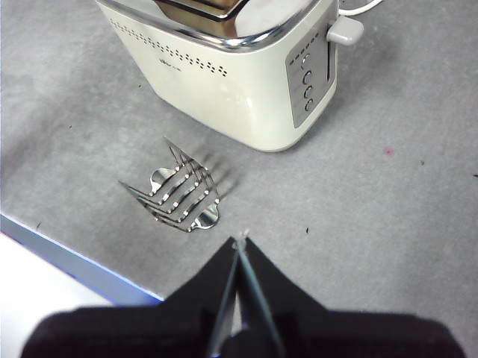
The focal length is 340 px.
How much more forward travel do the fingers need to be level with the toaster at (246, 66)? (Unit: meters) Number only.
0.182

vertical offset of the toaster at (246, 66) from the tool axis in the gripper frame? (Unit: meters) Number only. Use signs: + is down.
-0.057

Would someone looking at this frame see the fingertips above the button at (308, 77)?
no

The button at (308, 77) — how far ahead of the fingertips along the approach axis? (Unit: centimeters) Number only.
23.0

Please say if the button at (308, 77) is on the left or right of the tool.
right

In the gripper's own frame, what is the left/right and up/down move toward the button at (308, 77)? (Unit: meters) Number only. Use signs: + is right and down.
0.063, -0.044

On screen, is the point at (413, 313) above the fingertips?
no

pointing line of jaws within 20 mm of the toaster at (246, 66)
no

